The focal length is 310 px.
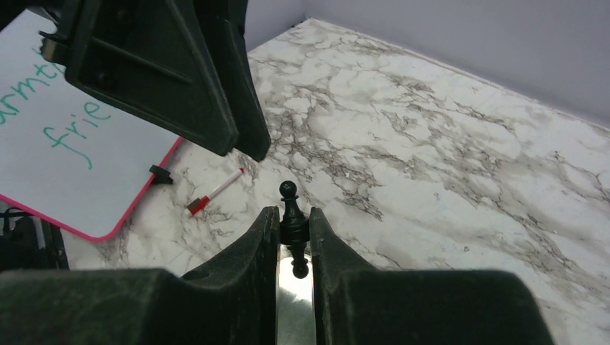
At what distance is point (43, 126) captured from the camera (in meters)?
0.44

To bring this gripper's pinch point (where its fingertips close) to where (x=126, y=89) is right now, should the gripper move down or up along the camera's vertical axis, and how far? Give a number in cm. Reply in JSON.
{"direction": "up", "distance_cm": 6.0}

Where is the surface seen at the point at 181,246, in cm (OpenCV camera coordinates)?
(-17.8, 10.3, 44.2)

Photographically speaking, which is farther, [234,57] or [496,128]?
[496,128]

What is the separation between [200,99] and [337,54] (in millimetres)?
604

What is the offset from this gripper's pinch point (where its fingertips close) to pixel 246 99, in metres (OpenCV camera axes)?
(-0.027, -0.058, 0.015)

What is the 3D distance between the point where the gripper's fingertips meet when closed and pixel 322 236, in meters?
0.05

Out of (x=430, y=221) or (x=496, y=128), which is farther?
(x=496, y=128)

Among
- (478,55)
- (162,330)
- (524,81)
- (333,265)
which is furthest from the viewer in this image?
(478,55)

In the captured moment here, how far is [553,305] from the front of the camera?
31.4 cm

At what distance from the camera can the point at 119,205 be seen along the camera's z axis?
46.9 centimetres

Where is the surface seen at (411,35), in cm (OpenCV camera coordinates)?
(21.4, -28.3, 63.3)

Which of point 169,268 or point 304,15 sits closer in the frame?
point 169,268

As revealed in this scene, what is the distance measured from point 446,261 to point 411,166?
14.8 centimetres

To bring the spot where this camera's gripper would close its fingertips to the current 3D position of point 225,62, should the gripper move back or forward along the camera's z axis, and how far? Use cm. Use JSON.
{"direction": "forward", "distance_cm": 2.0}

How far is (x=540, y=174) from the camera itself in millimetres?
411

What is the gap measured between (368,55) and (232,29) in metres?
0.55

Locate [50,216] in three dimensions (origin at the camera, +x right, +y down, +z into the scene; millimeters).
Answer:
(-343, 57, 413)

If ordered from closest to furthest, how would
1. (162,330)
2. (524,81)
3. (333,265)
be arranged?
(162,330)
(333,265)
(524,81)

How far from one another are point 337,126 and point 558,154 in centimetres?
32.0

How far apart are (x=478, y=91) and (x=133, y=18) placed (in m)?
0.54

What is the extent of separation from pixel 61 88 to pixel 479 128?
63.8 centimetres

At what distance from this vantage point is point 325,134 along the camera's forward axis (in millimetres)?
534

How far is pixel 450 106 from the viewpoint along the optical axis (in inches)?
20.49

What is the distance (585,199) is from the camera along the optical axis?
14.88 inches

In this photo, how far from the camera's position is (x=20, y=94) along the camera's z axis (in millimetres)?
432

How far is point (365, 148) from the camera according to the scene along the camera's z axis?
0.50 meters
